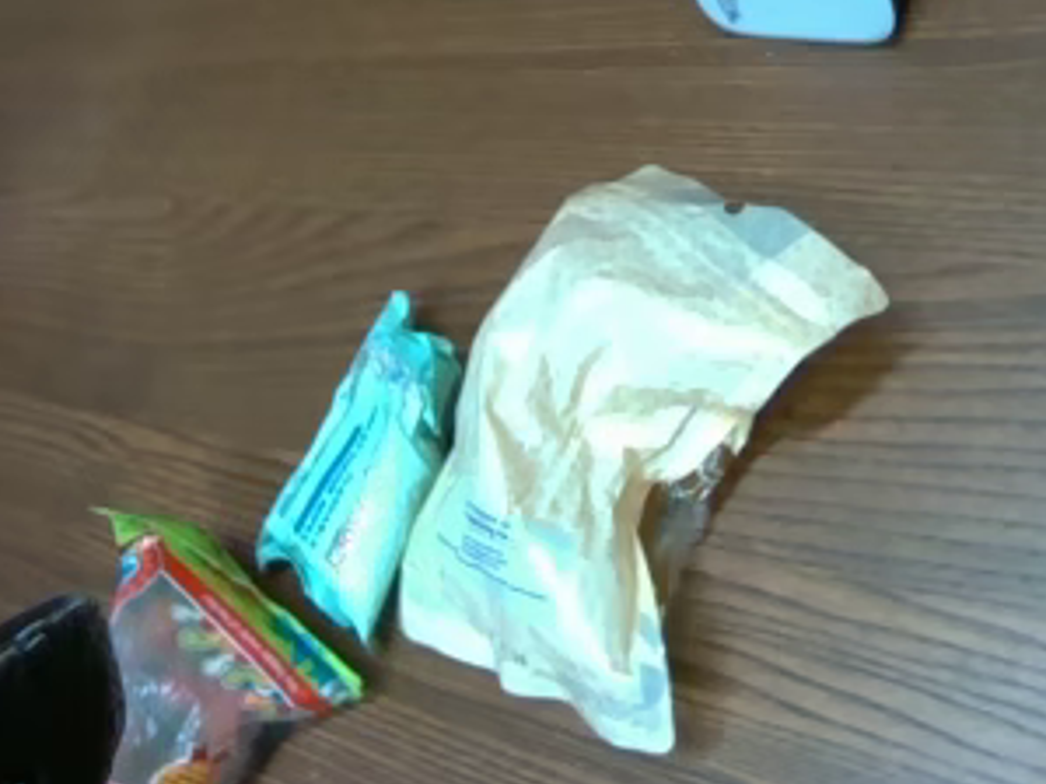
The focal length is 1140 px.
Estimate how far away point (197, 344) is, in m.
0.57
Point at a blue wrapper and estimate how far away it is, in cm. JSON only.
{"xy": [344, 509], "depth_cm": 45.0}
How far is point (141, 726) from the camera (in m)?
0.42
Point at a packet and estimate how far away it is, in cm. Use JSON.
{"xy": [680, 288], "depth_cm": 40.0}
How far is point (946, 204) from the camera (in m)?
0.43
